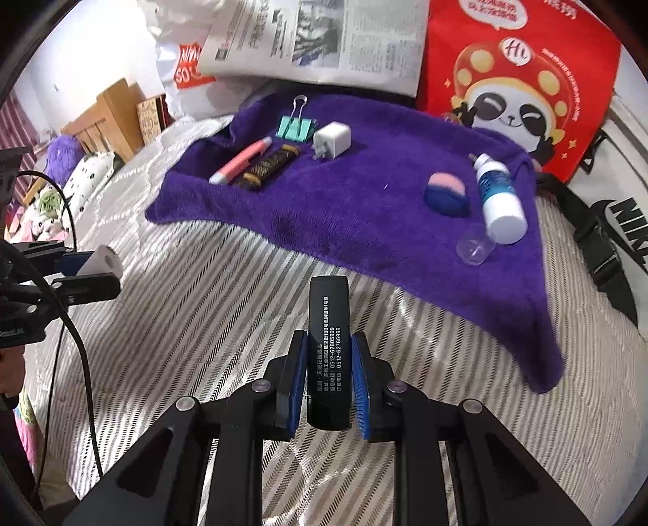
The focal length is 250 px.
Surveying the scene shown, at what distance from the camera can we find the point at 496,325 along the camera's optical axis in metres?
0.132

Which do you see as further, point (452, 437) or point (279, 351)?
point (279, 351)

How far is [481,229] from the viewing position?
0.593ft

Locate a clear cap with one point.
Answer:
[472, 244]

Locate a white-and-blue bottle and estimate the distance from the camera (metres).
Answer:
(498, 198), 0.159 metres

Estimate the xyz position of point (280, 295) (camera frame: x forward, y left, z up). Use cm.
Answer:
(16.5, 3.3, -1.4)

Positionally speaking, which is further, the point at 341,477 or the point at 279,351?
the point at 279,351

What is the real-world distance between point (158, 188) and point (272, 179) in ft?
0.536

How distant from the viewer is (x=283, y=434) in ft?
0.213

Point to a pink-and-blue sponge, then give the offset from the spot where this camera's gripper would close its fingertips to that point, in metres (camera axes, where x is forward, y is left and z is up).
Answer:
(445, 196), offset (0.054, -0.095, 0.101)

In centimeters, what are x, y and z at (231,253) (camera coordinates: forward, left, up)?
(18.5, 7.7, 1.7)

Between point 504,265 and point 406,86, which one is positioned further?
point 406,86

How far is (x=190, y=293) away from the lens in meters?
0.169

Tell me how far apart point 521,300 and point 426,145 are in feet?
0.673

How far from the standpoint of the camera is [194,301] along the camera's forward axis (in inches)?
6.54

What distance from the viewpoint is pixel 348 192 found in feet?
0.673

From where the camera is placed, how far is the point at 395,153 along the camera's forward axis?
23.5 centimetres

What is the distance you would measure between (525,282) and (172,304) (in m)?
0.256

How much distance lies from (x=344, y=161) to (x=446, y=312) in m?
0.168

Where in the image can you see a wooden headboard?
(109, 117)

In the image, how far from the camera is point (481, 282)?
12.4 cm

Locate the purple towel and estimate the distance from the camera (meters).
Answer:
[364,211], 0.194 meters
